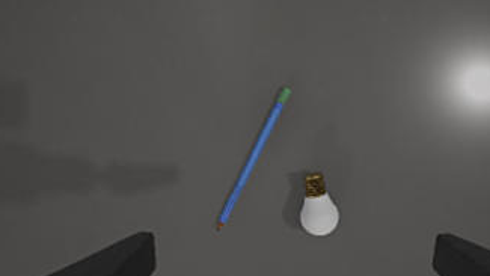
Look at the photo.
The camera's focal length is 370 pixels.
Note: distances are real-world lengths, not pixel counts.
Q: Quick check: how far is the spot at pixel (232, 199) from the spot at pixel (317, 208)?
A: about 3 inches
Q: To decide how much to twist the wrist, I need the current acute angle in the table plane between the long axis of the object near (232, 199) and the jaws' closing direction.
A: about 65 degrees
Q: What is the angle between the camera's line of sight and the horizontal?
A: about 81 degrees
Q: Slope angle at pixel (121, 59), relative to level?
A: about 0 degrees
